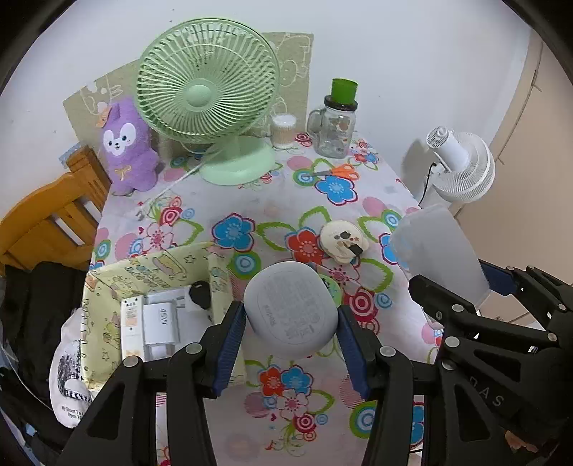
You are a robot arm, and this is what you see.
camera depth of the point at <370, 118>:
554 mm
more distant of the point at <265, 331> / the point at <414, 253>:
the point at <414, 253>
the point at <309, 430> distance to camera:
210 mm
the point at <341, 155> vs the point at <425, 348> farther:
the point at <341, 155>
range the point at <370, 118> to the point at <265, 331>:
686 mm
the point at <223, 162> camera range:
423 mm
